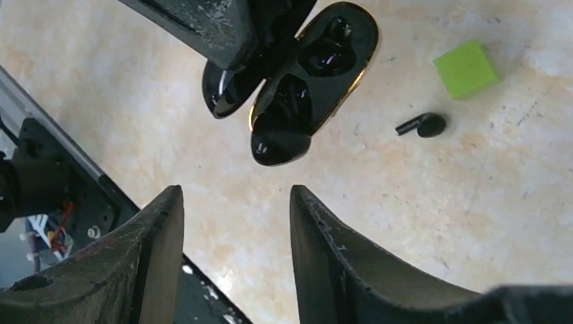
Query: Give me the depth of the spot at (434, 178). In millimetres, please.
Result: 292 mm
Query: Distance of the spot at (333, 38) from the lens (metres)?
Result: 0.138 m
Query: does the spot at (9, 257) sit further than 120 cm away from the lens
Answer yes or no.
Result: no
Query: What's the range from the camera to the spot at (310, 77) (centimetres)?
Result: 14.2 cm
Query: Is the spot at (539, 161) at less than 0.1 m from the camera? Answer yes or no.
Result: no
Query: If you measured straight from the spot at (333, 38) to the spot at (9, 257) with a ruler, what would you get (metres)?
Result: 0.583 m
